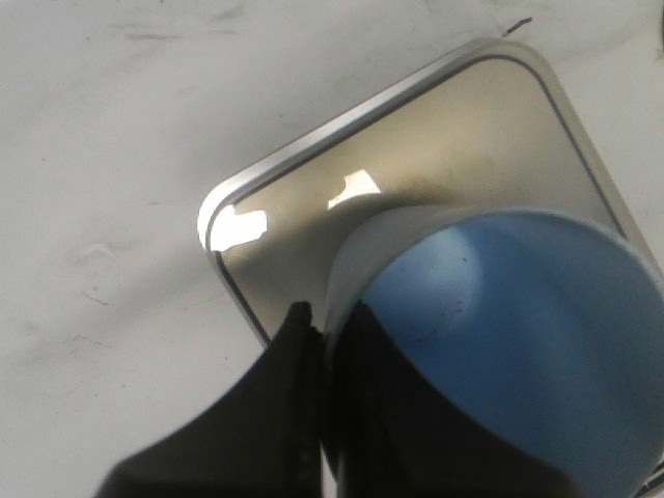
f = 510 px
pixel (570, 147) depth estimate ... 18.8 centimeters
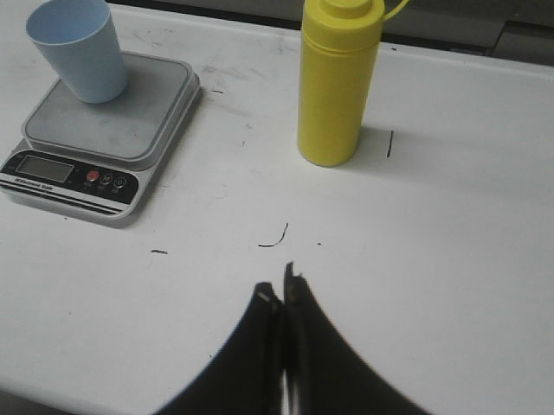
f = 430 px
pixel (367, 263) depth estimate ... 38.4 centimeters
